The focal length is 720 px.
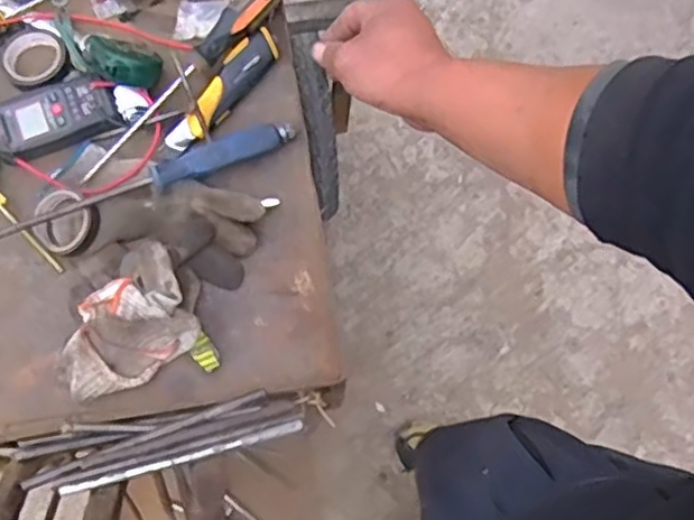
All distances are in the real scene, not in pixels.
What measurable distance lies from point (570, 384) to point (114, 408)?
986 mm

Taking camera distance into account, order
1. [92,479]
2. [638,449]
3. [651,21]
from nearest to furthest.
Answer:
[92,479] < [638,449] < [651,21]

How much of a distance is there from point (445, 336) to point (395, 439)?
8.32 inches

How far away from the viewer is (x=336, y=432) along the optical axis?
1.31m

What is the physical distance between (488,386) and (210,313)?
2.768 feet

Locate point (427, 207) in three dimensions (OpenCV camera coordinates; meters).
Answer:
(0.159, -0.103, 1.440)

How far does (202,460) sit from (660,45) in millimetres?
1425

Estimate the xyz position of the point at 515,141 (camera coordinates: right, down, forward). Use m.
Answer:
(0.099, -0.070, 0.430)

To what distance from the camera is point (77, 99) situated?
2.126 ft

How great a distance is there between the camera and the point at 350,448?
4.320 ft

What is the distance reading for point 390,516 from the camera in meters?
1.31

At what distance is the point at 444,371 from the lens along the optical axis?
1.36 meters

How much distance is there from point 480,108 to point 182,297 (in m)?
0.29

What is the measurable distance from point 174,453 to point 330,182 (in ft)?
2.26

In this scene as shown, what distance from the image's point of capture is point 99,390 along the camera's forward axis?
0.59 m

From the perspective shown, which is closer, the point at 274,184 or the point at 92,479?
the point at 92,479

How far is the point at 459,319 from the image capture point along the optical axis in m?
1.38

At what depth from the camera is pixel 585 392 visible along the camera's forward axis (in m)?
1.37

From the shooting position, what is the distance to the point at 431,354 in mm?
1368

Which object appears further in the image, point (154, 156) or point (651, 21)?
point (651, 21)

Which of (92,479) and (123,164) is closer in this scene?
(92,479)

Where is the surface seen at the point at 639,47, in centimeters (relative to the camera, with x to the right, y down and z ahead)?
(61.4, -44.7, 154.2)

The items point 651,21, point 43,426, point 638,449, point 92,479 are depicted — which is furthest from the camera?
point 651,21
